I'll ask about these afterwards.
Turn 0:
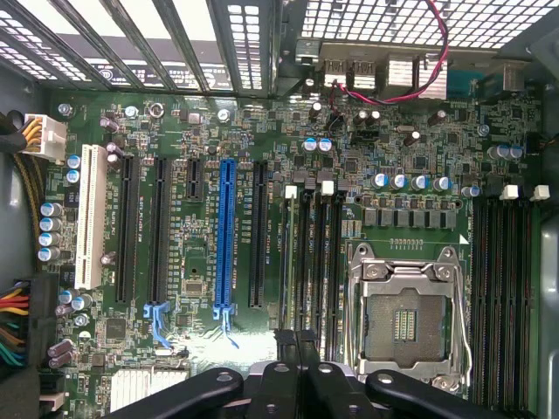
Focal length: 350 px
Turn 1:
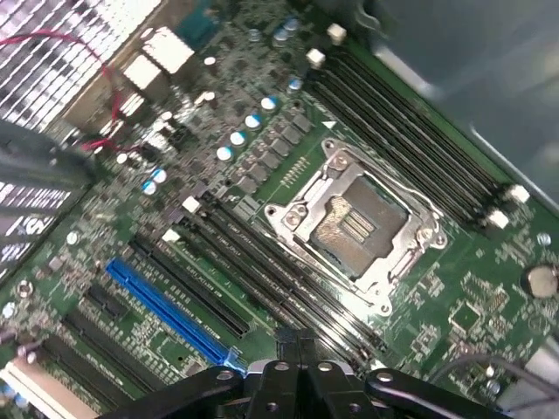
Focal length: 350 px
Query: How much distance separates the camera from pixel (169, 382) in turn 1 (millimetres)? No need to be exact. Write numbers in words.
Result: two hundred twelve millimetres
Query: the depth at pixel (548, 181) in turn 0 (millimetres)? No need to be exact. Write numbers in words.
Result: two hundred twenty-three millimetres
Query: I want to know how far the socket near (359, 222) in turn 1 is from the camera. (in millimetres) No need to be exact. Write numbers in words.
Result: two hundred sixteen millimetres
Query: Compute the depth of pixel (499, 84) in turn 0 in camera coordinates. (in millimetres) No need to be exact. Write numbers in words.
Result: two hundred seven millimetres
